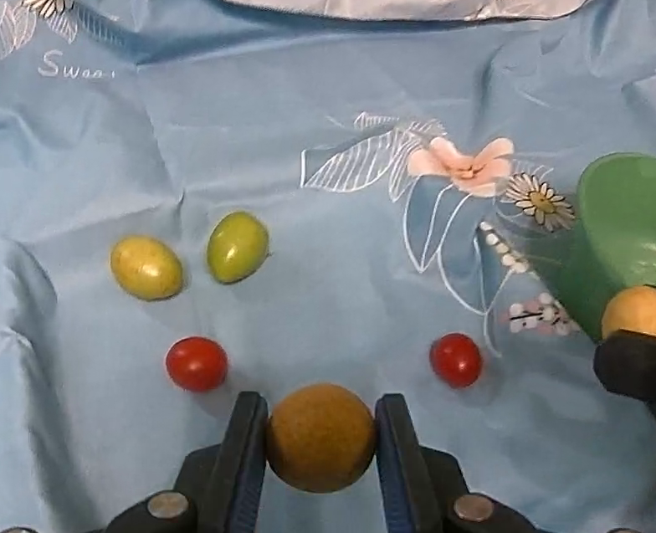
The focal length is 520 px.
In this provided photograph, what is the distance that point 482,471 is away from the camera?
0.756ft

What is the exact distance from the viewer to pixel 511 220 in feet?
1.22

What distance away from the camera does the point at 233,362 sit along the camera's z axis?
267 millimetres

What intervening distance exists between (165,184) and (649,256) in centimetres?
35.9

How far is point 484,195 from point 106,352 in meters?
0.25

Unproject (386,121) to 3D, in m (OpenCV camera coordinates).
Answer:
(0.052, -0.128, 0.441)

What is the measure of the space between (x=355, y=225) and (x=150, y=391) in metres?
0.17

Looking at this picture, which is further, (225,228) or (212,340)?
(225,228)

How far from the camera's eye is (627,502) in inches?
7.68

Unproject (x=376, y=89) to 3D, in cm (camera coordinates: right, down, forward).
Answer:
(4.8, -17.4, 48.0)

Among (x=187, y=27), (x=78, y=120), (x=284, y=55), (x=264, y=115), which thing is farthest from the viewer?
(x=284, y=55)

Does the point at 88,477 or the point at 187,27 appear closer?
the point at 88,477

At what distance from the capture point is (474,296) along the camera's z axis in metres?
0.31

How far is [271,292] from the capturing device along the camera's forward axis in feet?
1.00

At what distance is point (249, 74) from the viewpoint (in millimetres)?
491

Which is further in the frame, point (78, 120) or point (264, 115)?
point (264, 115)

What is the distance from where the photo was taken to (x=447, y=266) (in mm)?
319

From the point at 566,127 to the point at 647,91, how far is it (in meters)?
0.26

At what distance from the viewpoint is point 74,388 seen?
24.1 centimetres

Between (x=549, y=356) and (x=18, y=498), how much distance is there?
272mm

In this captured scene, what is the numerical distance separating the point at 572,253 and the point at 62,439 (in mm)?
292

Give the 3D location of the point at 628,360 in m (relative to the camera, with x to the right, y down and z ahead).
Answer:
(0.080, 0.024, 0.117)

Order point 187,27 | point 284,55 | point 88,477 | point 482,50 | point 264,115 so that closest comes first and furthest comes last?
point 88,477 → point 264,115 → point 187,27 → point 284,55 → point 482,50
